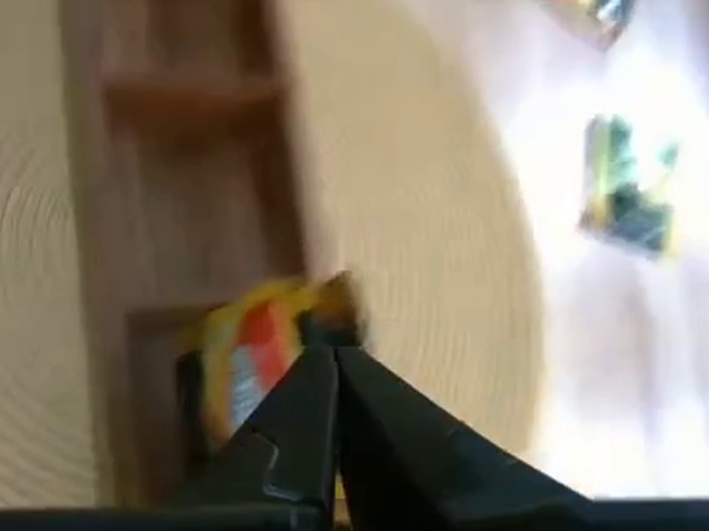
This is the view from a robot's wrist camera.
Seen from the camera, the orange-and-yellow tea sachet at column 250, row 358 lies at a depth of 6.9 inches.
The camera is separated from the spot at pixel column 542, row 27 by 15.8 inches.
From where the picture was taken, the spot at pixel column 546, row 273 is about 13.5 inches away.
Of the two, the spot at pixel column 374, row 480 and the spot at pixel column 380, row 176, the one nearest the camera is the spot at pixel column 374, row 480.
